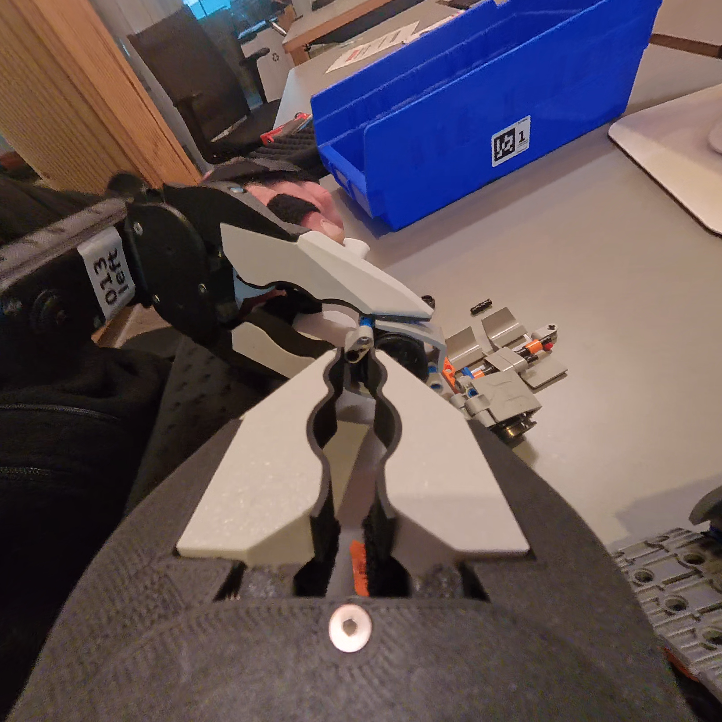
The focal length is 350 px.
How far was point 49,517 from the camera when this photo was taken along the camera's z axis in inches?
7.86

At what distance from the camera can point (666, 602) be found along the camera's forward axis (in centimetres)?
10.1

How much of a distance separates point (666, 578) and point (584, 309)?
0.585ft

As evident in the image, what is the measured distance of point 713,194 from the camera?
269mm

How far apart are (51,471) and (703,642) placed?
11.84 inches

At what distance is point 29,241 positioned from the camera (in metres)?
0.152

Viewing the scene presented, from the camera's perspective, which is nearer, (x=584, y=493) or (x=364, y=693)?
(x=364, y=693)

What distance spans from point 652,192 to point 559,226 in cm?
7.1

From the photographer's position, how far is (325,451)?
235 millimetres

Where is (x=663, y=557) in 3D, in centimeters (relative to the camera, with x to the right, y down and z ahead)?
(10.0, 6.6, 11.4)

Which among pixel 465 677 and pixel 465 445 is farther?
pixel 465 445

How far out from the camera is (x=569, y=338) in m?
0.233

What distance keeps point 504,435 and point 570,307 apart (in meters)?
0.128

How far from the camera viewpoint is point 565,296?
0.257 metres

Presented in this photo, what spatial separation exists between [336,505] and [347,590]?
4.6 centimetres

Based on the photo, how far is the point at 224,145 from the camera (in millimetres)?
2128

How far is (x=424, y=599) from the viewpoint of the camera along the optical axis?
0.167 feet

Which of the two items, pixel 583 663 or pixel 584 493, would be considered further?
pixel 584 493

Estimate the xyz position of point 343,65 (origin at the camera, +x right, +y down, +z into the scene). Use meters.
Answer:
(-0.055, -0.929, 1.196)

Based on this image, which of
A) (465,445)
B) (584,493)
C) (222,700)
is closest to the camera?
(222,700)

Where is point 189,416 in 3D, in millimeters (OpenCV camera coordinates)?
(-135, 46, 273)

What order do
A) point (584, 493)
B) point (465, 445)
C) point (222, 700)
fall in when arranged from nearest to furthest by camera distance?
point (222, 700), point (465, 445), point (584, 493)

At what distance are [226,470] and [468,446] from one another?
5.7cm
